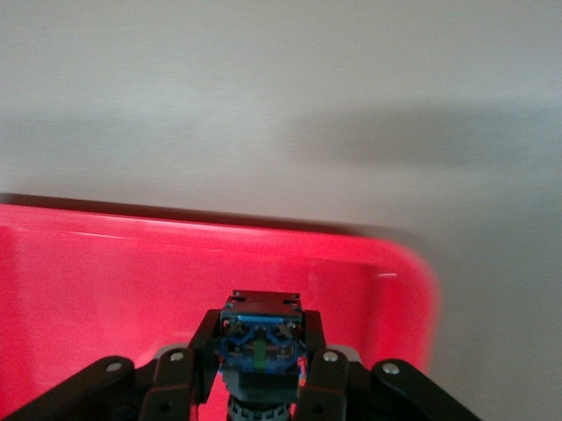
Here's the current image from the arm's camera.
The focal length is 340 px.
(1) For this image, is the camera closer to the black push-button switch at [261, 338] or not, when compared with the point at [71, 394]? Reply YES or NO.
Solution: NO.
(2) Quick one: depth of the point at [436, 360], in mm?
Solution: 222 mm.
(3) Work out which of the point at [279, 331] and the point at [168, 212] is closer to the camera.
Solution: The point at [279, 331].
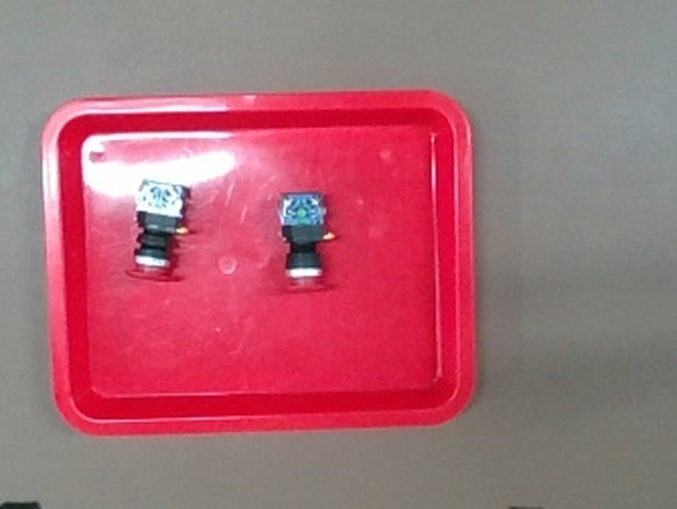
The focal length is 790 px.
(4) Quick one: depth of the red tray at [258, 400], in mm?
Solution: 641 mm.
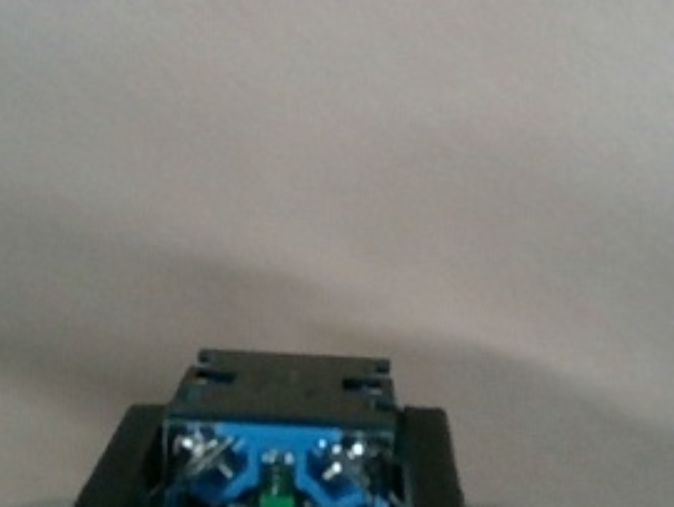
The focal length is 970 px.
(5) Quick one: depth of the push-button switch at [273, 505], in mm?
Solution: 136 mm.
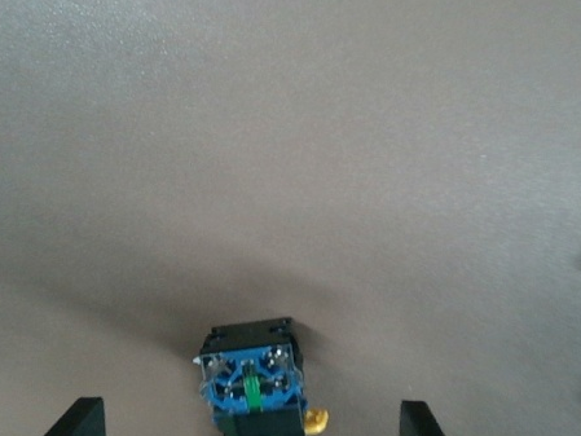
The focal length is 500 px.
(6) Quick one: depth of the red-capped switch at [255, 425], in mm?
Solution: 177 mm.
